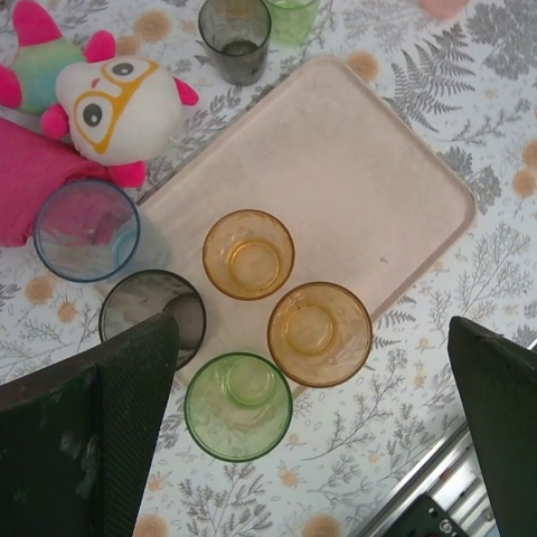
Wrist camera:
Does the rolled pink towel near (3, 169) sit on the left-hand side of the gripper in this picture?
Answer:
Yep
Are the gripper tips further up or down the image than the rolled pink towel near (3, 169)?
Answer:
The gripper tips are further down in the image.
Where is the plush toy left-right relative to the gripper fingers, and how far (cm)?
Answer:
Should be 19.3 centimeters to the left.
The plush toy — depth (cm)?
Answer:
Estimated at 41.6 centimeters.
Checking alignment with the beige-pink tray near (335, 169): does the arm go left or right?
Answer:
Looks like right.
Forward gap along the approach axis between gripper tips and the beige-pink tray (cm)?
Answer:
It's 33.1 centimeters.
